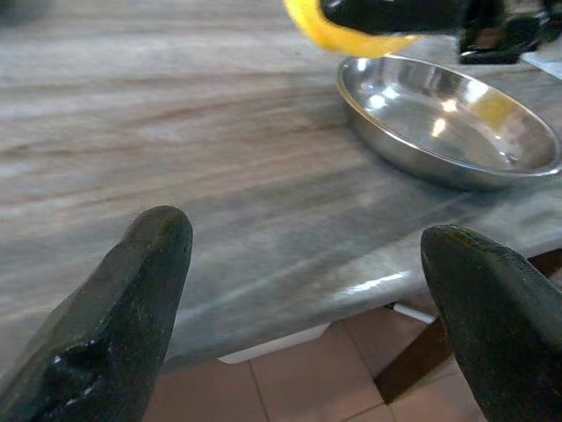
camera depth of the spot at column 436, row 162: 19.8 cm
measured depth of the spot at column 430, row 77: 28.1 cm
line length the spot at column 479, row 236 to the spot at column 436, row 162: 12.2 cm
